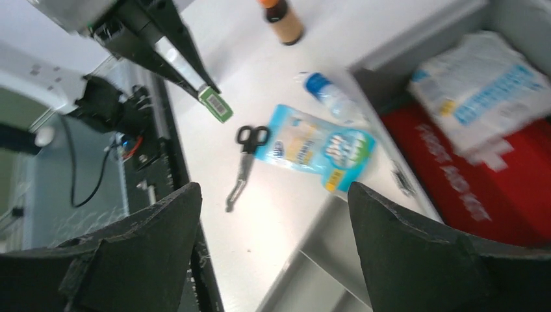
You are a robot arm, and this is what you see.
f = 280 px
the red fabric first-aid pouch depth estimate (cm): 26.4
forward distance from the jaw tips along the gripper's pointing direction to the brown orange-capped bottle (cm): 35.4
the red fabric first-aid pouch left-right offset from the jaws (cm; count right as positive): 20.4
